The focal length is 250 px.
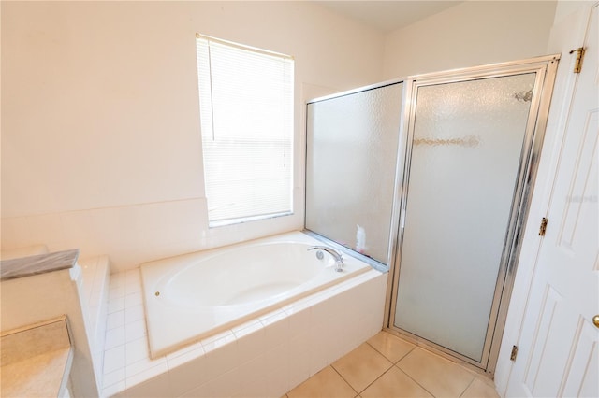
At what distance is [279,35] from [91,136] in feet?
4.97

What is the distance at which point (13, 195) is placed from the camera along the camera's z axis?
1359 millimetres

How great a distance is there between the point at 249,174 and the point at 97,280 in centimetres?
122

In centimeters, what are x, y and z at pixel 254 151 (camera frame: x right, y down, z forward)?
(-39, -40, 209)

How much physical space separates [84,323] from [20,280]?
203mm

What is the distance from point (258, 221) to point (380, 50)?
84.7 inches

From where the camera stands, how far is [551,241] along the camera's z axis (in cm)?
107

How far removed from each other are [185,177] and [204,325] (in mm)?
1060

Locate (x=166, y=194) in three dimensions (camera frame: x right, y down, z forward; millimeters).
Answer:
(-955, -30, 1757)

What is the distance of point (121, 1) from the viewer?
1422 mm

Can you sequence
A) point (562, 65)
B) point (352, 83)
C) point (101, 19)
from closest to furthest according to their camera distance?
1. point (562, 65)
2. point (101, 19)
3. point (352, 83)

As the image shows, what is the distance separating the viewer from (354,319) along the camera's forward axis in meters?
1.61

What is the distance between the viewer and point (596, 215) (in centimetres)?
86

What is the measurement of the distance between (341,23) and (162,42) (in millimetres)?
1542

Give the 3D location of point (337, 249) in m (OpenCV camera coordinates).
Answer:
(0.32, 0.43, 2.05)

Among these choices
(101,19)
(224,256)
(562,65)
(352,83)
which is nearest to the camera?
(562,65)

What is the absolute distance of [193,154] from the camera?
1.80m

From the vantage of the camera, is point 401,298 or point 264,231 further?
point 264,231

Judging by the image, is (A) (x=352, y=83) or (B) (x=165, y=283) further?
(A) (x=352, y=83)

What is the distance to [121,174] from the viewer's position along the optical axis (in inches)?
62.6

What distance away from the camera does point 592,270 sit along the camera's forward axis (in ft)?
2.83

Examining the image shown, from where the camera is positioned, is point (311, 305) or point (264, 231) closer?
point (311, 305)

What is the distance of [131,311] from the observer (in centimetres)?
133
